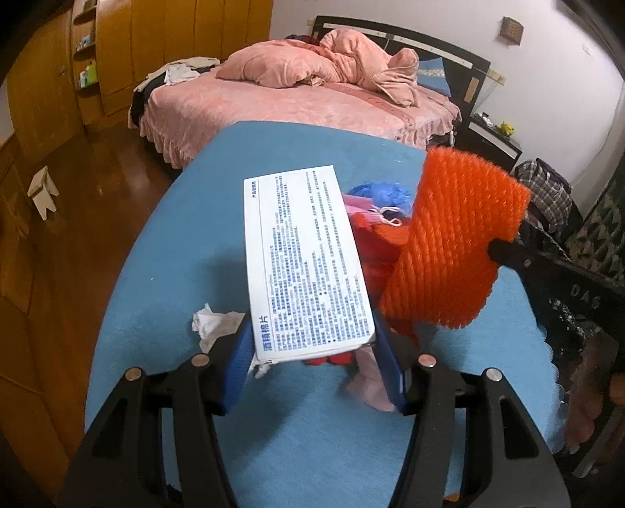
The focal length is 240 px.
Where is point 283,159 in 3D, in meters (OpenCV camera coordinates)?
(-0.052, -0.162, 0.376)

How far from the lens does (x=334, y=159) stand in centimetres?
39.6

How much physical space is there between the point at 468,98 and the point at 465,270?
224.7 centimetres

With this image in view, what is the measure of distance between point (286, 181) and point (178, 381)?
0.11 metres

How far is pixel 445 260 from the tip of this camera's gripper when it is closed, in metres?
0.11

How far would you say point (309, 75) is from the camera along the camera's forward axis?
32.53 inches

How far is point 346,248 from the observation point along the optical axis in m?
0.11

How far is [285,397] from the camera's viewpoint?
0.553 ft

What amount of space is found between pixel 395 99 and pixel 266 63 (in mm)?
617

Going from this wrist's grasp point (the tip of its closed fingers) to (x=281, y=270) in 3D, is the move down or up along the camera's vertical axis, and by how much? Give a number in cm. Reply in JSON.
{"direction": "up", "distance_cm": 2.8}

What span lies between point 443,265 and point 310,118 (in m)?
0.62

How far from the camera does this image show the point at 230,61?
0.85 metres

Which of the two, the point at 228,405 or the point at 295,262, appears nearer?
the point at 228,405

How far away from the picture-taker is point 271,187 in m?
0.13

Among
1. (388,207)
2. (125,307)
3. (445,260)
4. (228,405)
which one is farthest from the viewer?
(388,207)

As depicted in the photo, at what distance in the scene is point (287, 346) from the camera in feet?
0.32

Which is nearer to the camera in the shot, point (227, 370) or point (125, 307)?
point (227, 370)

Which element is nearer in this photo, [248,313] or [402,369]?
[402,369]

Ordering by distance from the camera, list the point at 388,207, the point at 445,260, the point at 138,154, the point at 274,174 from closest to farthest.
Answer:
the point at 274,174 → the point at 445,260 → the point at 388,207 → the point at 138,154

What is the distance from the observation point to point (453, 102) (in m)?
1.53

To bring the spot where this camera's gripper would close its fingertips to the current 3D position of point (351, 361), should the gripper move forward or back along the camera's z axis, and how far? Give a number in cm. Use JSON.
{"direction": "forward", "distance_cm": 6.2}

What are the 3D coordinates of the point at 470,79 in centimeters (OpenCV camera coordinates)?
(134.4, -152.5, 130.0)

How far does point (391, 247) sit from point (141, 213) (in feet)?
3.83

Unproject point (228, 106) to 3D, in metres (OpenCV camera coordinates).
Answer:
(-0.276, -0.487, 0.630)

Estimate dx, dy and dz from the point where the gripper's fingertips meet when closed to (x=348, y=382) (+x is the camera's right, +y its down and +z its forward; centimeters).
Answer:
(2.9, 7.2, 5.1)

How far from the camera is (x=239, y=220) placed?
0.913 feet

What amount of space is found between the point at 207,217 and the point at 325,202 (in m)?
0.21
